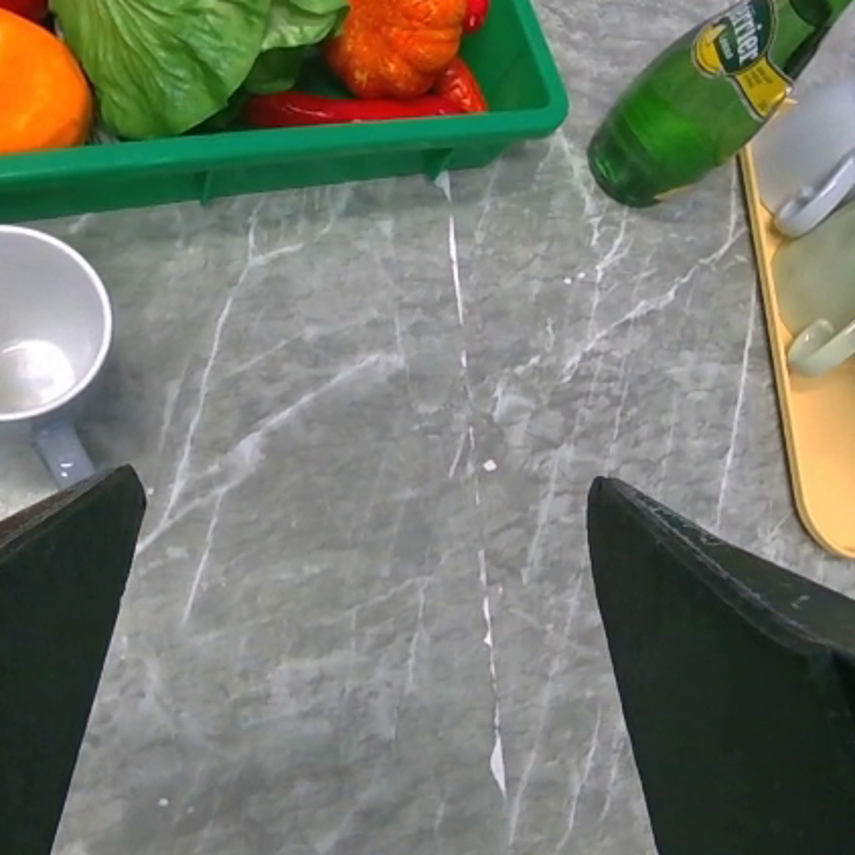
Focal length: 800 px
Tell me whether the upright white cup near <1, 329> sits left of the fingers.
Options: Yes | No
Yes
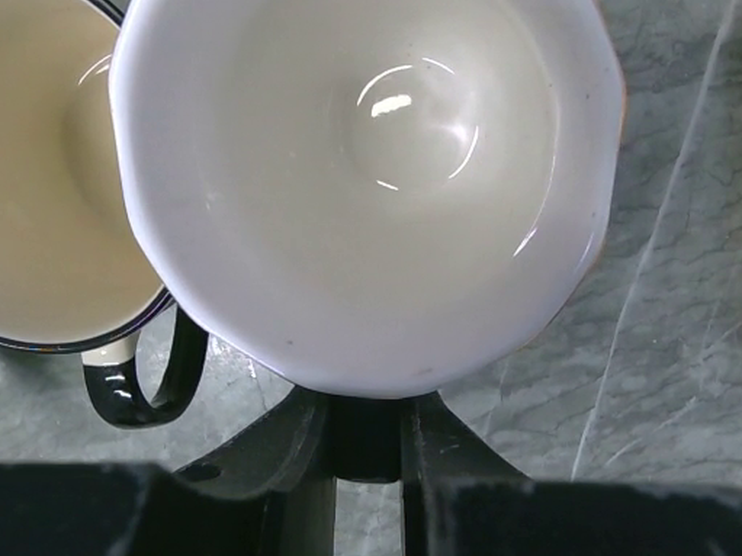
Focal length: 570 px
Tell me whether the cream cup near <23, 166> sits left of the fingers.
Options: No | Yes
Yes
